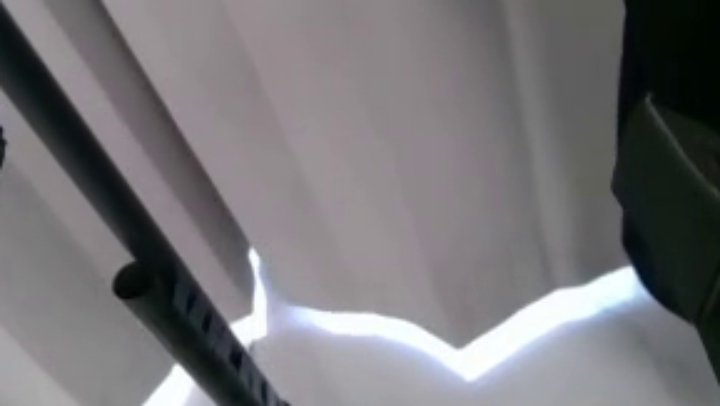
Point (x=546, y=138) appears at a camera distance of 105.3 centimeters.
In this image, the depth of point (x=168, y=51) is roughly 87.2 centimeters.
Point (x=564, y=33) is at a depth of 92.1 centimeters.
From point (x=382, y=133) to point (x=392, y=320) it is 30.7 centimeters.
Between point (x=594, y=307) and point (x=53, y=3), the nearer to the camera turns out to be point (x=53, y=3).
